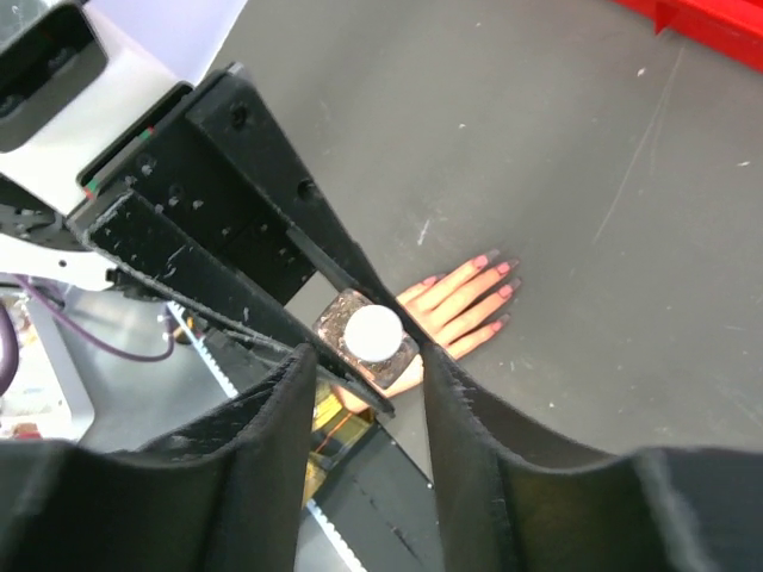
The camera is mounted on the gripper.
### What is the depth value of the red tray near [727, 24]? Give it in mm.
The depth is 307 millimeters.

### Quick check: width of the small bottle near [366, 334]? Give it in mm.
Roughly 36 millimeters.

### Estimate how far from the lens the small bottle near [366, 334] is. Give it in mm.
Depth: 151 millimeters.

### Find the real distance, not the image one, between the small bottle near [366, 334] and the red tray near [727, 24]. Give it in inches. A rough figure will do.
13 inches

